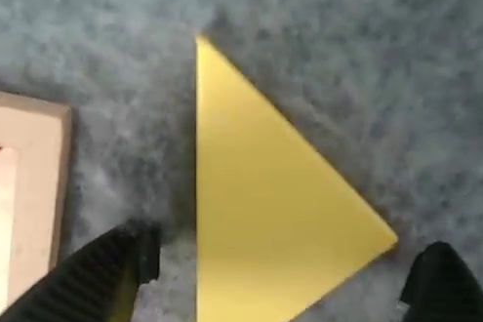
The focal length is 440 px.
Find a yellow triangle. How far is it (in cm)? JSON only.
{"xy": [285, 229], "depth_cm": 10.5}
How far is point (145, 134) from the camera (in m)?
0.10
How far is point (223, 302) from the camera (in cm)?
11.3
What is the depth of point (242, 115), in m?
0.10
